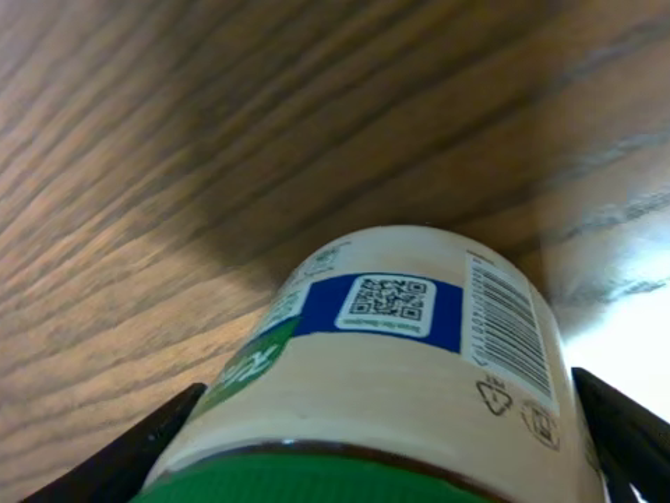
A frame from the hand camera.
Against the barcode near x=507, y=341, is the QR code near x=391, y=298 positioned right or left in this shot?
[A] right
[B] left
-> B
In the wrist camera image, does the white container near x=398, y=362 need to be moved right or left to be at the barcode?
[A] right
[B] left
-> A
